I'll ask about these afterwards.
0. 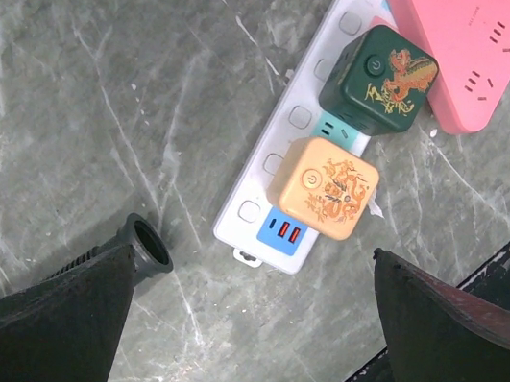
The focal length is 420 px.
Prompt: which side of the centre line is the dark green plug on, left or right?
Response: right

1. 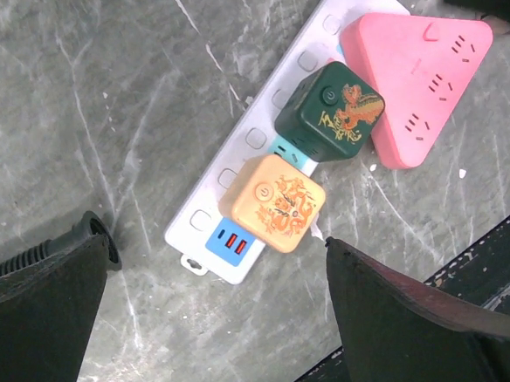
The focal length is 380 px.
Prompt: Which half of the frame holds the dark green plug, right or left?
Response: right

